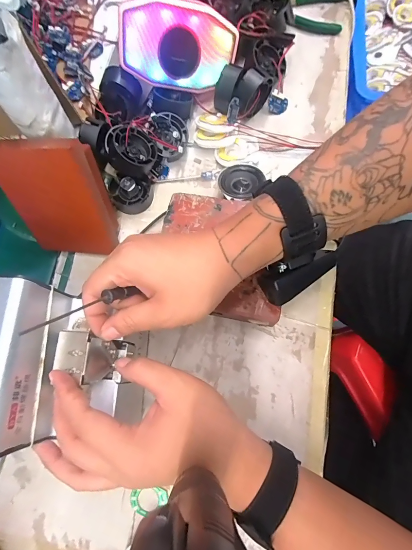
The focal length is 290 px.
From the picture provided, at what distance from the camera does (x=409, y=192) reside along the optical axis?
0.223m

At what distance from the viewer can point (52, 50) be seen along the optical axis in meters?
0.419

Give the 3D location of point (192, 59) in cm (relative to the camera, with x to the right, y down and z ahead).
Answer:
(-1.8, -27.2, 38.4)

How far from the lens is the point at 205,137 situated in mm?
397

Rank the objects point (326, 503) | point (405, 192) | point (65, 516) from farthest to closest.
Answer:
point (65, 516), point (405, 192), point (326, 503)

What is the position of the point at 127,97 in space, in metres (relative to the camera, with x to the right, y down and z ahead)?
(-0.106, -0.235, 0.399)

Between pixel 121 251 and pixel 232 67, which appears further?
pixel 232 67

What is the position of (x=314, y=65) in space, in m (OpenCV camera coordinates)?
(0.154, -0.296, 0.437)

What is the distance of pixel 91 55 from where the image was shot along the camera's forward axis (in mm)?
428

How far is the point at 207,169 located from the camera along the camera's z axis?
0.402 metres

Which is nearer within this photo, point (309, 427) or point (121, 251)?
point (121, 251)

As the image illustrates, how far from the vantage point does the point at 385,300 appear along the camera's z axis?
421 millimetres

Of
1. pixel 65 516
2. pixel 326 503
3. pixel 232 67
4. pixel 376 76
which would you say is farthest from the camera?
pixel 376 76

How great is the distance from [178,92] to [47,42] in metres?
0.195

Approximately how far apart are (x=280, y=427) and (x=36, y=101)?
39.2cm

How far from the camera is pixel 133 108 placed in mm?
409

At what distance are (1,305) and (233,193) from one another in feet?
0.862

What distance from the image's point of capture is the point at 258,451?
209 millimetres

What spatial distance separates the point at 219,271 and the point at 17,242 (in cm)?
38.0

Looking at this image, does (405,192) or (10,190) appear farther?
(10,190)

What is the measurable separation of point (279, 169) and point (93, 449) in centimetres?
37.3

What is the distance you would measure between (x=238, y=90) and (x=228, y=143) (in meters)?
0.063

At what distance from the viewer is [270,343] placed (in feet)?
1.053
